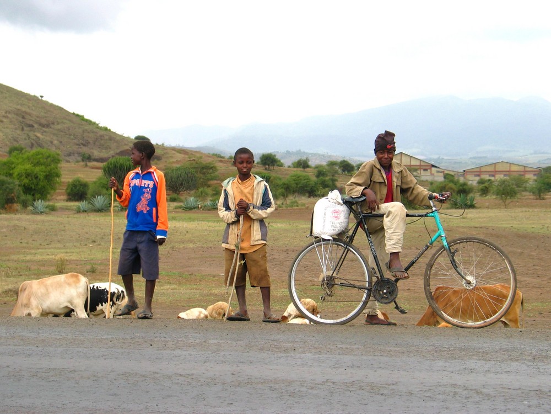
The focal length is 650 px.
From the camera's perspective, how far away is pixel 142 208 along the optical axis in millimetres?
7191

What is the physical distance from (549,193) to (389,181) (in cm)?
6385

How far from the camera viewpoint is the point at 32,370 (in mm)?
4855

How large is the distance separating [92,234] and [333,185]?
39463 mm

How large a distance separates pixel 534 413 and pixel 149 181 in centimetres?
470

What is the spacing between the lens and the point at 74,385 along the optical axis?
14.8ft

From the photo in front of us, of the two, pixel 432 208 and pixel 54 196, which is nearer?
pixel 432 208

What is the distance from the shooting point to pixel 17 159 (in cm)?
4603

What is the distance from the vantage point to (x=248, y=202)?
22.9 feet

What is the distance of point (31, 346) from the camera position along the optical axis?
18.2ft

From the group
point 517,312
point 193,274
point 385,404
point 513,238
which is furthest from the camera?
point 513,238

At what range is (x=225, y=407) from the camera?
4.08m

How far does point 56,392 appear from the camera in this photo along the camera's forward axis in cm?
438

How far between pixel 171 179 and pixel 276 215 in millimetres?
23416

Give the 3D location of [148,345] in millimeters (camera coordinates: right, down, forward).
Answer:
(-1098, 1198, 5590)

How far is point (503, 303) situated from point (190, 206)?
121ft

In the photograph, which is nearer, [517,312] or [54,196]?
[517,312]

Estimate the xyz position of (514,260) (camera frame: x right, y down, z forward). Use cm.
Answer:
(704, 156, 1900)

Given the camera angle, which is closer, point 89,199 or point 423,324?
point 423,324

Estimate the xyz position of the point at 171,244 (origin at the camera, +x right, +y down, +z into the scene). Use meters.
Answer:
(-3.65, 1.32, 22.62)

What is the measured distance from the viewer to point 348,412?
13.0 feet

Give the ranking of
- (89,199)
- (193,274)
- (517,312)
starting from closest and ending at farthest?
(517,312)
(193,274)
(89,199)

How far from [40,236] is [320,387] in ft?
72.4
